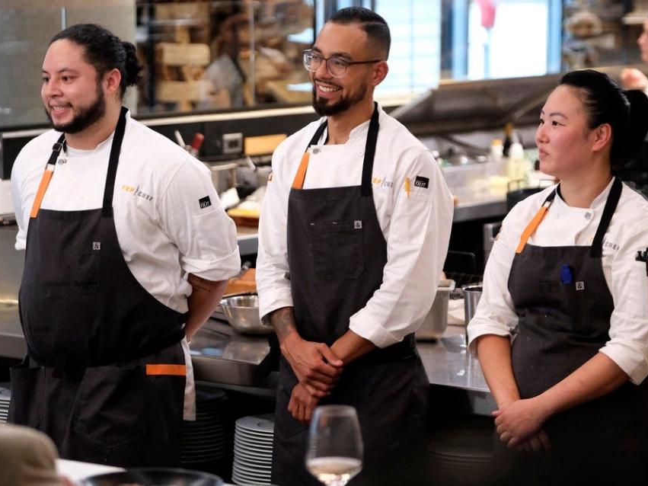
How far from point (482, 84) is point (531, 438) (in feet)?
22.0

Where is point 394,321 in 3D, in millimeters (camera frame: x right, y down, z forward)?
(173, 191, 4755)

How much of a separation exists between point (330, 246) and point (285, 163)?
34 cm

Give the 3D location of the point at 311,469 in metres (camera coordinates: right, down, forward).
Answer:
(-0.02, 0.34, 2.92)

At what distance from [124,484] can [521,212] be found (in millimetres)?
1817

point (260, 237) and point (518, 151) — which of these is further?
point (518, 151)

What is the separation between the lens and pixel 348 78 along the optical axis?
4848 millimetres

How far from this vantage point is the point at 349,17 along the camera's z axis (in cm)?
491

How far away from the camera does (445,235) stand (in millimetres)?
4919

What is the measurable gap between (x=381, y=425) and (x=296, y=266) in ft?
1.50

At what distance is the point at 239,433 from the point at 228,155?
3437mm

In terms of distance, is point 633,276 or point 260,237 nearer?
point 633,276

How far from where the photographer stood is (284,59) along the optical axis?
943cm

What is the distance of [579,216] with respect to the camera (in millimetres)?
4455

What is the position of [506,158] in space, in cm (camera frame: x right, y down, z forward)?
(106, -49, 1124)

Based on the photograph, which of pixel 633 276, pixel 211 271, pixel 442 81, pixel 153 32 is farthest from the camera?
pixel 442 81

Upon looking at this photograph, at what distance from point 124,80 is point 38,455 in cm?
291

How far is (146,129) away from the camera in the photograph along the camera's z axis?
5215 mm

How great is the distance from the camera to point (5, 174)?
694 centimetres

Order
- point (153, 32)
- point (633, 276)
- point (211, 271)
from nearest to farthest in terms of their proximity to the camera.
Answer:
point (633, 276) < point (211, 271) < point (153, 32)

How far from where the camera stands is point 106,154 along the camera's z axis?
16.7 feet

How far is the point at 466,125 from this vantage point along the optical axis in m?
11.7
